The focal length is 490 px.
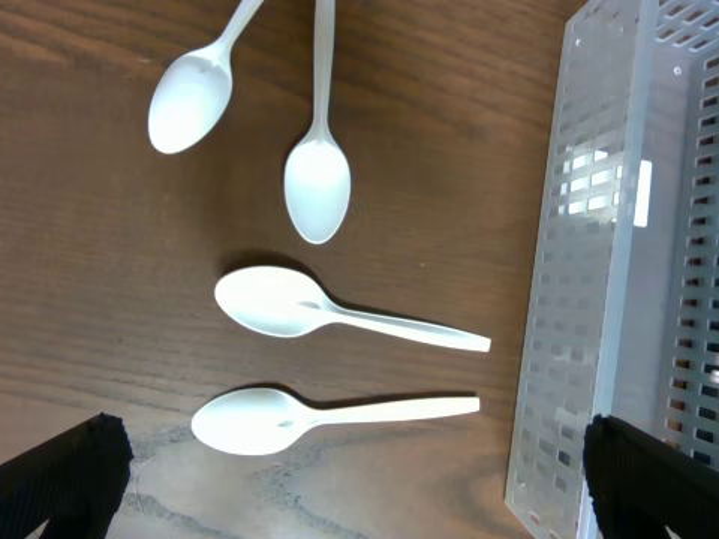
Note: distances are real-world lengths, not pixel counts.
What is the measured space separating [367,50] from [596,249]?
17.2 centimetres

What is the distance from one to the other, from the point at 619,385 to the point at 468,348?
0.111 metres

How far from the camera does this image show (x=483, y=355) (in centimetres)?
30.5

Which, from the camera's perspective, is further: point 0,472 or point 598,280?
point 598,280

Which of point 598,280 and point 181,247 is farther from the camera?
point 181,247

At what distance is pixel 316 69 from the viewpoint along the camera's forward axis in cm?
28.1

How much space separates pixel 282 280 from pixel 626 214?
0.176 metres

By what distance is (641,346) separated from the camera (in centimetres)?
32.8

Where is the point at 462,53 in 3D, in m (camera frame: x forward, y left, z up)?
(0.303, -0.064, 0.135)

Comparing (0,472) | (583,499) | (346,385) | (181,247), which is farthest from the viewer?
(346,385)

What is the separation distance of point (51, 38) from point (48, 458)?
26.0cm

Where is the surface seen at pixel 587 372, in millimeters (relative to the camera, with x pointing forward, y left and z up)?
(240, -112, -50)

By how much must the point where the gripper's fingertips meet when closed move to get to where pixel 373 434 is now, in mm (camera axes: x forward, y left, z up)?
(194, -11, -64)

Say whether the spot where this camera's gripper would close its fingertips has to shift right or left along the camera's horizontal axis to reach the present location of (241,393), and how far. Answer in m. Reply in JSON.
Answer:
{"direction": "left", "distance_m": 0.063}

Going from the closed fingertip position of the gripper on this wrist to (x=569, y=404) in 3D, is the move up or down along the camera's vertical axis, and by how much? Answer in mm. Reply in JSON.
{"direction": "down", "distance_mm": 37}

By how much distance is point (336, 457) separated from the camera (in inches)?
11.18

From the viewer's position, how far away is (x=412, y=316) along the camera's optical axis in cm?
29.5

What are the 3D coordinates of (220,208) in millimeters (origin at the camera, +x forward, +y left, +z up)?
(270, 77, 34)

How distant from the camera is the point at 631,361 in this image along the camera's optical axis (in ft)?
1.071

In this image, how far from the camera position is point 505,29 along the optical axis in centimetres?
31.0

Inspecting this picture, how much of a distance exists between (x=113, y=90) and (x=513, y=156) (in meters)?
0.237

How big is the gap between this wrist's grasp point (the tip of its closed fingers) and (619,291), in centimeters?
18.6

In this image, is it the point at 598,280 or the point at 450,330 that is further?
the point at 450,330

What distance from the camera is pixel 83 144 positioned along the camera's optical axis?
254mm

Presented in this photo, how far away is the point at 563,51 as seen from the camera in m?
0.317

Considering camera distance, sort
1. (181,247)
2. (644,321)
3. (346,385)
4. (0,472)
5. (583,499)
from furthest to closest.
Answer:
(644,321)
(346,385)
(181,247)
(583,499)
(0,472)

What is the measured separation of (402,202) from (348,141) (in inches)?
1.90
